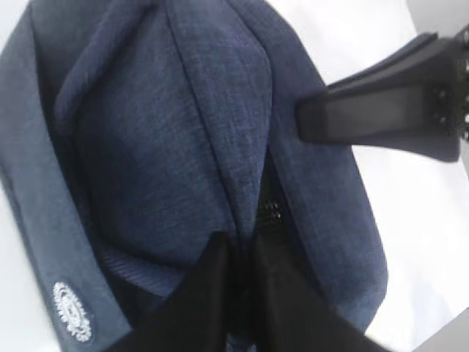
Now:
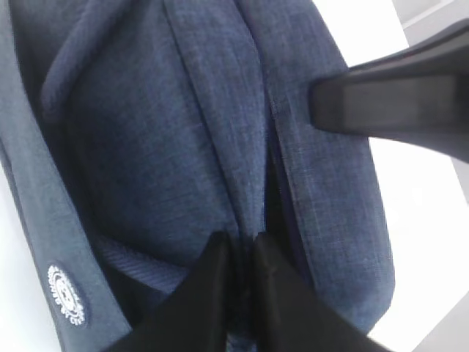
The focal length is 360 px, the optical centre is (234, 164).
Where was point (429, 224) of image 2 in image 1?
[442, 229]
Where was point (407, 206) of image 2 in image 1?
[420, 209]
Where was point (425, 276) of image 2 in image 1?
[436, 276]
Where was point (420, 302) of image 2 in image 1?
[430, 299]
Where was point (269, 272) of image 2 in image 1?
on the gripper
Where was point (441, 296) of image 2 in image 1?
[452, 297]
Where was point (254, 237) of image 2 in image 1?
moved
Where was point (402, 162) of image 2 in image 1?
[418, 169]
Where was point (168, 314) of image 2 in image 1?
on the gripper
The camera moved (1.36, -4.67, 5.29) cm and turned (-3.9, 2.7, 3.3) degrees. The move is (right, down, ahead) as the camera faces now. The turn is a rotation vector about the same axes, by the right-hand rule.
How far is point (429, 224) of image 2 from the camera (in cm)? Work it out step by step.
In image 1: (442, 229)
Lens distortion: small
Without the rotation = (442, 229) rotated by (3.9, -2.7, -3.3) degrees = (421, 192)
Disparity in y = 192 - 224 = -32 px
Pixels from centre = 192 - 164 = 28 px
Depth = (focal length · move down - pixels from centre · move ahead) / disparity = (360 · (-4.67) - 28 · 5.29) / (-32) = (-1681.2 - 148.12) / (-32) = -1829.32 / (-32) = 57.2 cm
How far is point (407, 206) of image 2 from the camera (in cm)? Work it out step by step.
In image 1: (420, 209)
Lens distortion: small
Without the rotation = (420, 209) rotated by (3.9, -2.7, -3.3) degrees = (400, 174)
Disparity in y = 174 - 206 = -32 px
Pixels from centre = 174 - 164 = 10 px
Depth = (focal length · move down - pixels from centre · move ahead) / disparity = (360 · (-4.67) - 10 · 5.29) / (-32) = (-1681.2 - 52.9) / (-32) = -1734.1 / (-32) = 54.2 cm
